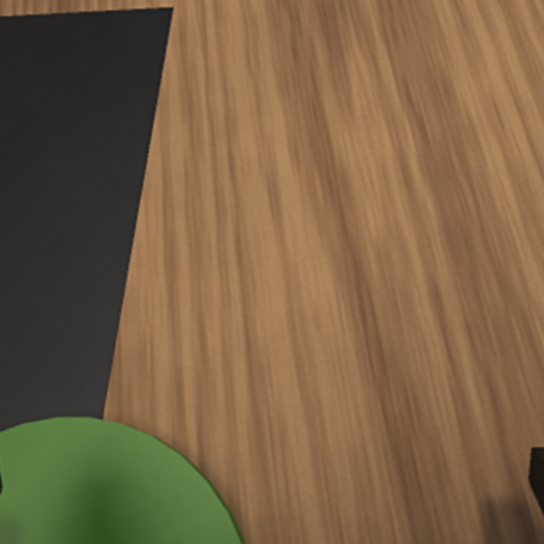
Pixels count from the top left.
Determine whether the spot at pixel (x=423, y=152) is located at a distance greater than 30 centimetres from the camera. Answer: No
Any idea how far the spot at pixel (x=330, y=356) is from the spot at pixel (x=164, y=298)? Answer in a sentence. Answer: The distance from the spot at pixel (x=330, y=356) to the spot at pixel (x=164, y=298) is 4.5 centimetres.
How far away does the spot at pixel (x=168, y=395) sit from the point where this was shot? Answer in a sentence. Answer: In this image, the depth of the spot at pixel (x=168, y=395) is roughly 14.1 centimetres.
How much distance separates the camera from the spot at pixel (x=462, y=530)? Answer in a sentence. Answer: The spot at pixel (x=462, y=530) has a depth from the camera of 11.9 centimetres.
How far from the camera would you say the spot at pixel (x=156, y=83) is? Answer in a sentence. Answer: The spot at pixel (x=156, y=83) is at a depth of 17.6 centimetres.
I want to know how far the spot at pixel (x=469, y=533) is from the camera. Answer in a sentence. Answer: The scene depth at the spot at pixel (x=469, y=533) is 11.9 centimetres.
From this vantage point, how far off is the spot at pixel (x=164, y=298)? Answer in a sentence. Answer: The camera's distance to the spot at pixel (x=164, y=298) comes out to 15.0 centimetres.
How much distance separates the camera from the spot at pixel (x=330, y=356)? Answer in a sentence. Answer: The camera is separated from the spot at pixel (x=330, y=356) by 13.7 centimetres.
